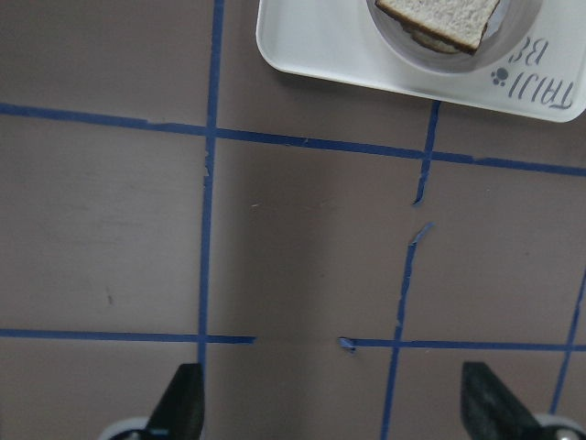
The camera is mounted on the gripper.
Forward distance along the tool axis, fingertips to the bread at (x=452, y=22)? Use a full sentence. Ignoring sideways offset, the bread at (x=452, y=22) is ahead of the fingertips along the tool axis by 25.1 centimetres.
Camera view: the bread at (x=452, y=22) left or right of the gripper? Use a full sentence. The bread at (x=452, y=22) lies to the gripper's right.
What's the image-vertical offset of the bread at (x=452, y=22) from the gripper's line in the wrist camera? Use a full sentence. The vertical component of the bread at (x=452, y=22)'s offset from the gripper axis, in the wrist image, is 21.5 centimetres up.
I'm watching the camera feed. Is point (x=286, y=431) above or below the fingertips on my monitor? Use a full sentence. In the image, point (x=286, y=431) is below the fingertips.
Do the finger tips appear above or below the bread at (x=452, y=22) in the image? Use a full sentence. In the image, the finger tips are below the bread at (x=452, y=22).
